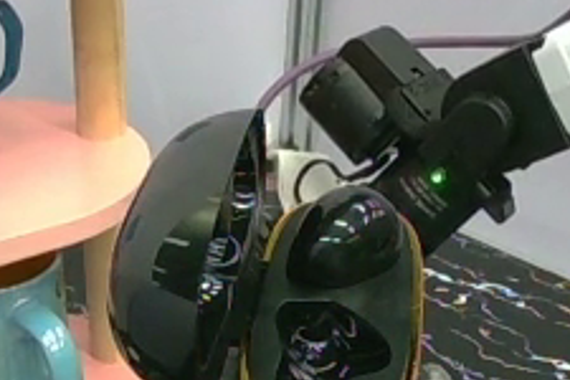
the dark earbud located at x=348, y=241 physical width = 15 mm.
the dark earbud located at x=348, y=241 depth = 136 mm.
